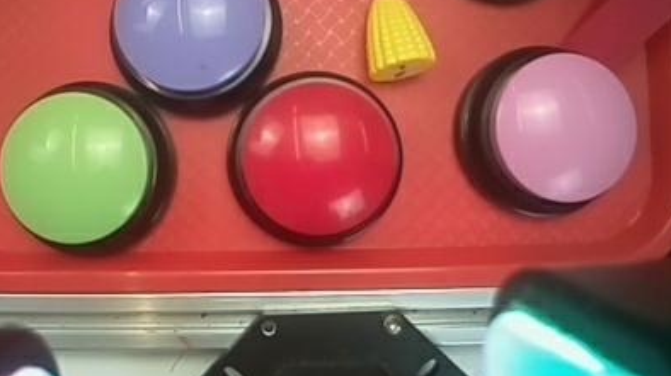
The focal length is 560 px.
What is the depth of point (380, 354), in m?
0.271
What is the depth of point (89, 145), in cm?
25.8
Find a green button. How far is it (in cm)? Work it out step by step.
Pixel: (75, 167)
Edges: (0, 168), (155, 168)
Size in the image = 155 - 0 = 155 px
Physical size ~ 7.3 cm
Depth = focal length * physical size / size in the image = 560 * 7.3 / 155 = 26.4 cm
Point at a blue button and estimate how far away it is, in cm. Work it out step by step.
Pixel: (193, 21)
Edges: (113, 21), (271, 21)
Size in the image = 271 - 113 = 158 px
Physical size ~ 7.4 cm
Depth = focal length * physical size / size in the image = 560 * 7.4 / 158 = 26.2 cm
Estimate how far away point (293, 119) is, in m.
0.259
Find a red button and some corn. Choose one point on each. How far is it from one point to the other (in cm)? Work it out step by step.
Red button: at (314, 153), depth ~ 25.8 cm
Corn: at (399, 38), depth ~ 26.4 cm
Difference in the image plane ~ 6.8 cm
Depth difference = 26.4 - 25.8 = 0.6 cm
Straight-line distance = sqrt(difference in the image plane**2 + depth difference**2) = sqrt(6.8**2 + 0.6**2) = 6.8 cm
